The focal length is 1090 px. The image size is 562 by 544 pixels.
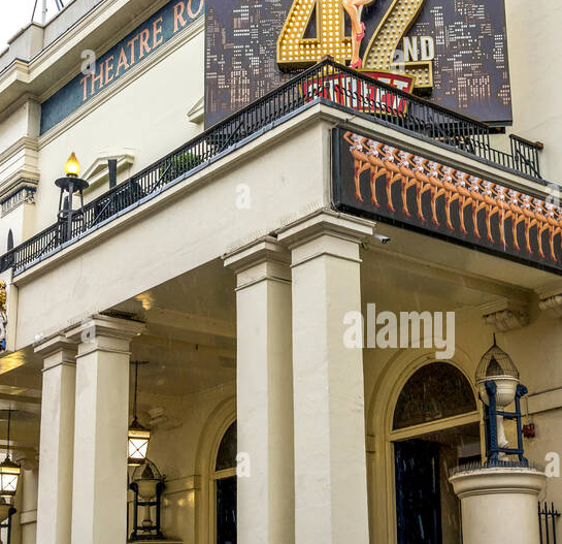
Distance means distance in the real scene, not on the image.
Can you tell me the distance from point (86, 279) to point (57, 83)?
496 inches

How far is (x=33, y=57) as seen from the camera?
91.9 ft

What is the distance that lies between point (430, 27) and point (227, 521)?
428 inches

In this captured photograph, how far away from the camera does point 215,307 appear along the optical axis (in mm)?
15519

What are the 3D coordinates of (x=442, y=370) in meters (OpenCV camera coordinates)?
(2.56, 1.54, 17.13)

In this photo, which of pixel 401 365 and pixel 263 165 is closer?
pixel 263 165

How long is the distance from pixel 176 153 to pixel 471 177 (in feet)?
13.3

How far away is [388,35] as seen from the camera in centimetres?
1685

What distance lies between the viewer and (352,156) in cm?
1193

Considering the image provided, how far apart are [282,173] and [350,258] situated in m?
1.32

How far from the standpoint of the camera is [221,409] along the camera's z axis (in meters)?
21.9

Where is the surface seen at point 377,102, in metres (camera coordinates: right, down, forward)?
(1.16, -1.99, 13.17)

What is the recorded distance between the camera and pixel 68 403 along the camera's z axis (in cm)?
1623

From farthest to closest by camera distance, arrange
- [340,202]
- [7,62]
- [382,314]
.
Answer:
[7,62]
[382,314]
[340,202]

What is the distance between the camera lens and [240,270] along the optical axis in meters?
12.9

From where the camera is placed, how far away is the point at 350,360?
1143 centimetres

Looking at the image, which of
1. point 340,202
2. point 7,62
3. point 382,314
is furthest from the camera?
point 7,62

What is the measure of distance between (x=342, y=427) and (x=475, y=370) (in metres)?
5.11

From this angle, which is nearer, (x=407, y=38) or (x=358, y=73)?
(x=358, y=73)

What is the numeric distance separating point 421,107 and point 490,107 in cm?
155

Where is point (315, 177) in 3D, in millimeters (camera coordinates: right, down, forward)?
(378, -1008, 11920)

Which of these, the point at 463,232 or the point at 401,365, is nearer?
the point at 463,232

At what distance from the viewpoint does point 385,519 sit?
17408 millimetres
